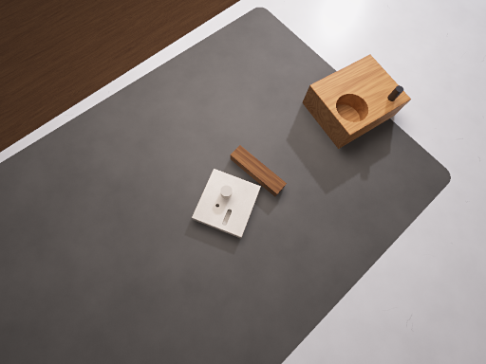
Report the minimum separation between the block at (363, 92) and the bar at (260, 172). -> 9.4 centimetres
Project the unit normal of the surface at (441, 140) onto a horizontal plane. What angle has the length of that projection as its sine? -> 0 degrees
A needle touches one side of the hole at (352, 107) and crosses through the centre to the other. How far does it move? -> 4.2 centimetres
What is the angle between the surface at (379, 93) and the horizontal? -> 0 degrees
